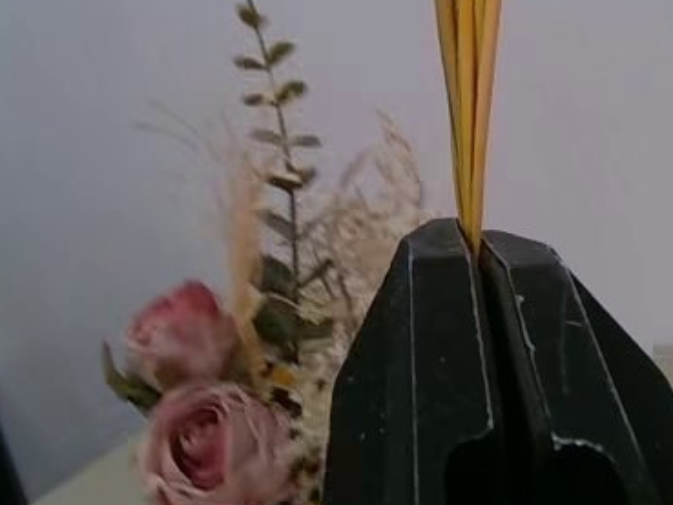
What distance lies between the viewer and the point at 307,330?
24.2 cm

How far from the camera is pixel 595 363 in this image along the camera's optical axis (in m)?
0.066

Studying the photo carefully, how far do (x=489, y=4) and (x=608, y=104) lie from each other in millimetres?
576

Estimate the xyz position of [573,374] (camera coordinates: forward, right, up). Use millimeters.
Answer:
(64, 21, -11)

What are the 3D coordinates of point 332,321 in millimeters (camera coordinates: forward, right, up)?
(242, -1, -22)

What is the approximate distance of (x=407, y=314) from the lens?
2.84 inches

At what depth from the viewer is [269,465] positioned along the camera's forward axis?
0.738 feet

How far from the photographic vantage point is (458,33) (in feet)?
0.287

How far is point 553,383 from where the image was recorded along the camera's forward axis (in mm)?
63

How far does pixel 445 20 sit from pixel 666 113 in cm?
57.3

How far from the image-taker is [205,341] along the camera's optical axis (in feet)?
0.776

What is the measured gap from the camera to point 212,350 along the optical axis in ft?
0.777

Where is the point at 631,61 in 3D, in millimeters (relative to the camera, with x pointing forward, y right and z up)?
(585, 255, 165)

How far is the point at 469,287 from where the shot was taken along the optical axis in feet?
0.244
